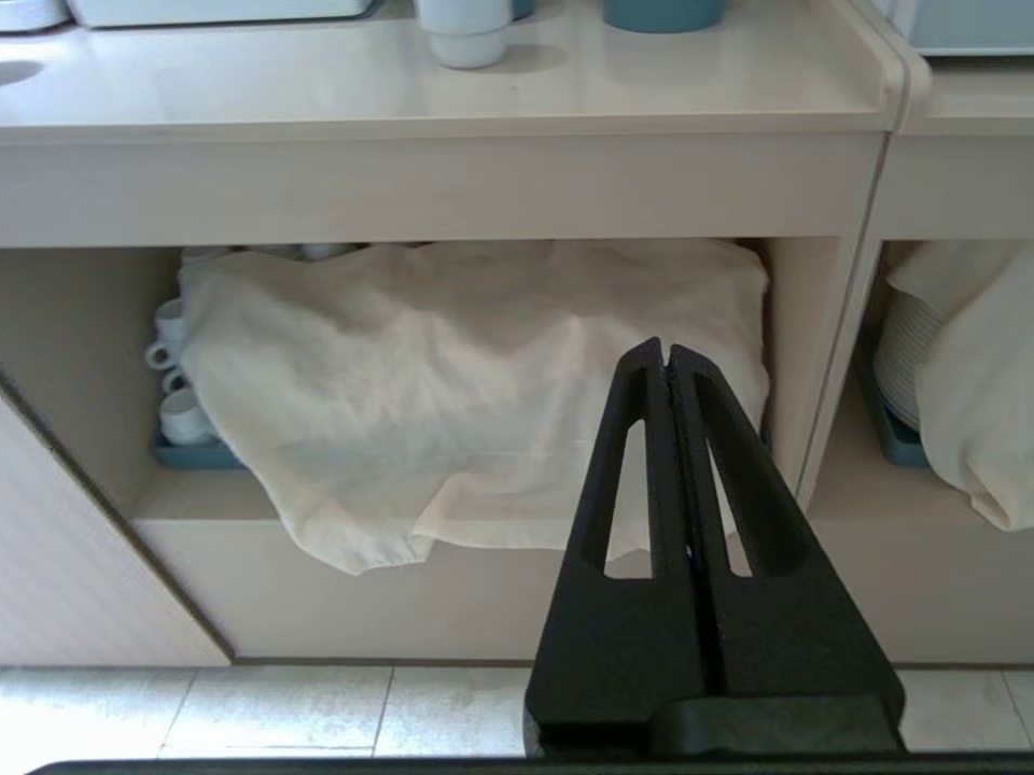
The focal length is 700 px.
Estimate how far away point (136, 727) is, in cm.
106.7
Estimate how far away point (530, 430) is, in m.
0.817
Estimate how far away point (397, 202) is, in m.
0.551
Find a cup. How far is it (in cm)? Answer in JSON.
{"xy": [185, 423], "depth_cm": 87.9}
